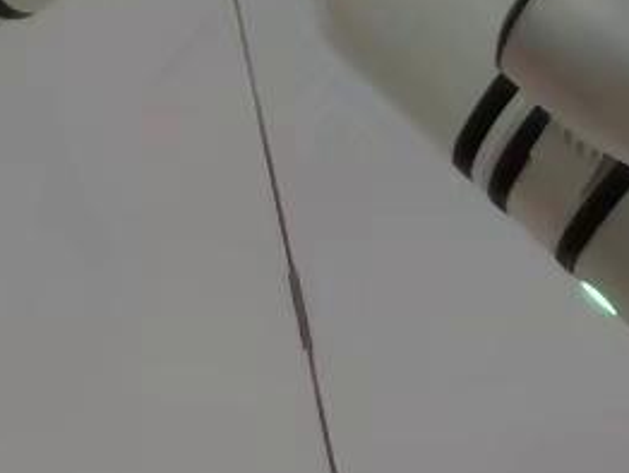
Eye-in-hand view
Measure how far the spot at (x=114, y=212) and the spot at (x=618, y=423) are from each other. (in cm) Round it. Use a full sentence.
The distance separating the spot at (x=114, y=212) and the spot at (x=618, y=423) is roughly 30 cm.
Between the spot at (x=450, y=368) and the spot at (x=253, y=363), what's the distance (cm)? Round it. Use a full sentence.
The actual distance between the spot at (x=450, y=368) and the spot at (x=253, y=363) is close to 11 cm.
Please tell me the depth of the spot at (x=450, y=368) as seen from the camera. (in cm) Round it. Use a full sentence.
The distance from the camera to the spot at (x=450, y=368) is 79 cm.
Checking: how far is the spot at (x=325, y=382) from my camera right now (cm)? Round it. Use a full sentence.
Looking through the camera, the spot at (x=325, y=382) is about 78 cm away.
What's the z-distance of the spot at (x=30, y=140) from the camera (cm)? Round it. Use a full sentence.
The camera sees the spot at (x=30, y=140) at a depth of 76 cm.
How far is the spot at (x=325, y=382) located from the spot at (x=30, y=140) (cm)? Round it. Use a full sentence.
The spot at (x=30, y=140) lies at a distance from the spot at (x=325, y=382) of about 20 cm.
